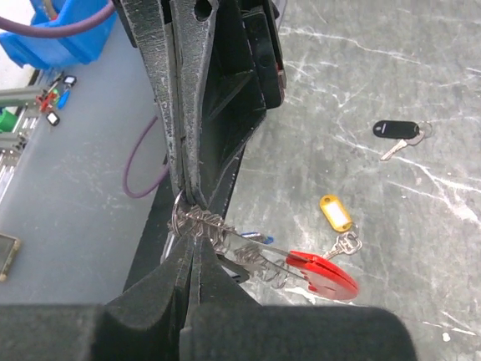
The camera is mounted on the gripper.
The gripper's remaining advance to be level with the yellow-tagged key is 17.2 centimeters.
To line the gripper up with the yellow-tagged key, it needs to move 15.0 centimeters right.
